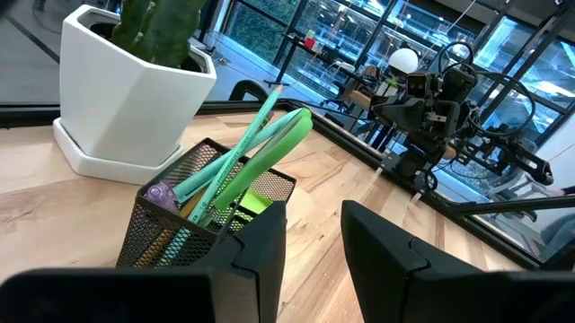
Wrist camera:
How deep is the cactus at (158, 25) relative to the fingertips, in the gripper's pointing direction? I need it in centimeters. 20 cm
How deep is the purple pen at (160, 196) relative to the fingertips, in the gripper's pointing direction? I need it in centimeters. 7 cm
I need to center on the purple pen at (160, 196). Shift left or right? left
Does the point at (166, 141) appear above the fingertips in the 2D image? yes
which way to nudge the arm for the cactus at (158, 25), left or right left
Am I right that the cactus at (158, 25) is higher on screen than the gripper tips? yes
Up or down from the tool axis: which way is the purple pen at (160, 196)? down
